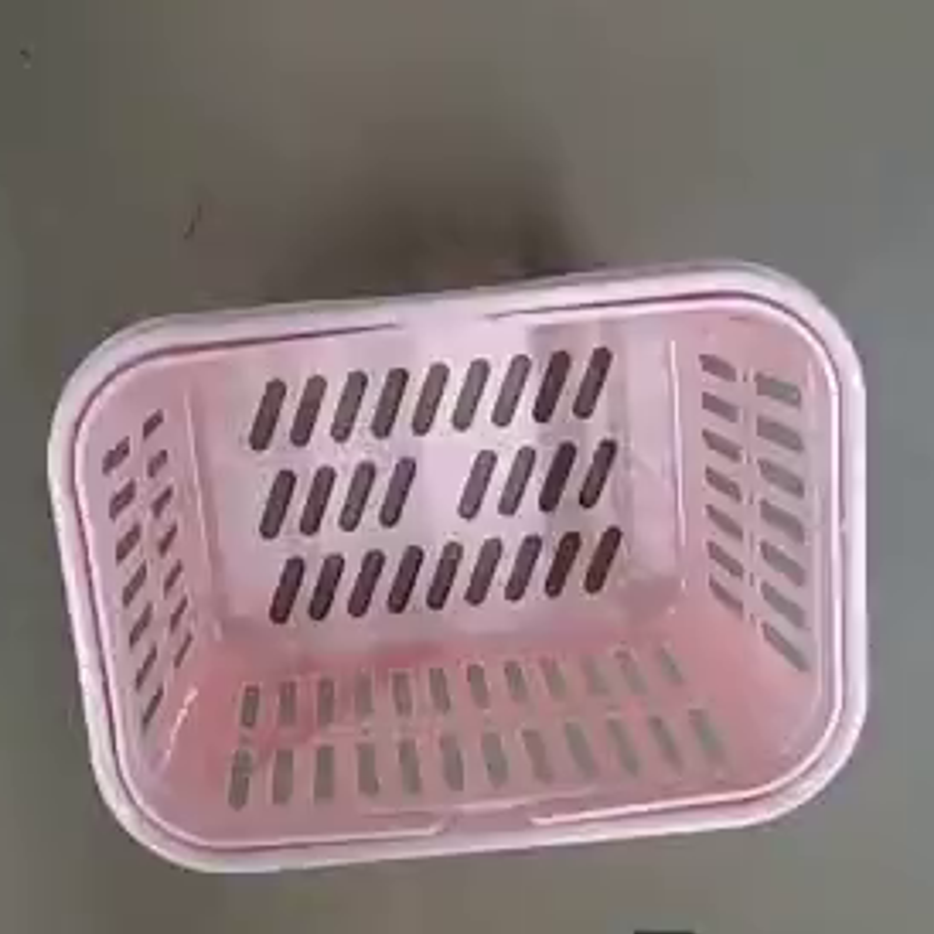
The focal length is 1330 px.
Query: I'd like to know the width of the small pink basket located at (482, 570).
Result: roughly 27.5 centimeters
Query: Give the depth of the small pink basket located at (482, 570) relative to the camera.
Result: I'd say 61.3 centimeters.
